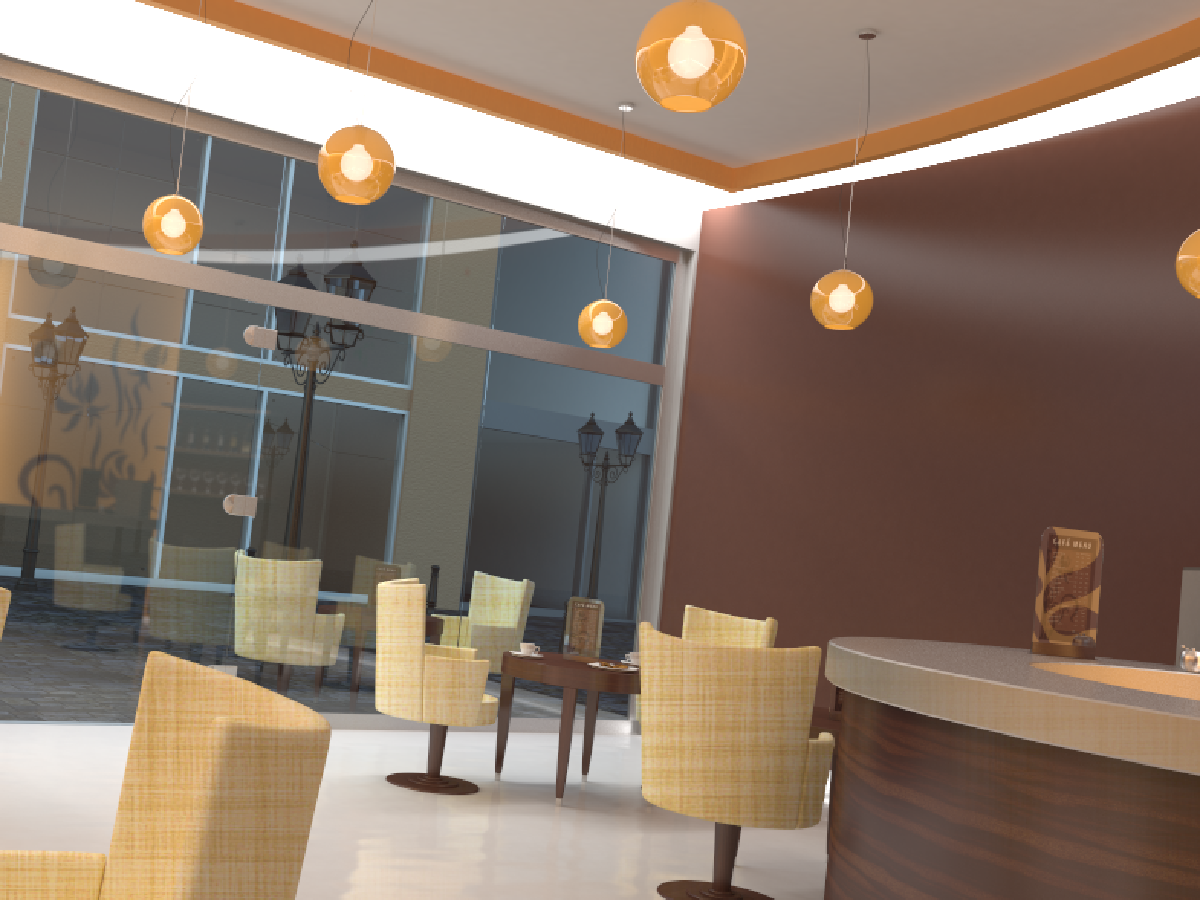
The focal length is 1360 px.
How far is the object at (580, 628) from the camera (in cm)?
716.6
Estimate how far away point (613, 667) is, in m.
6.893
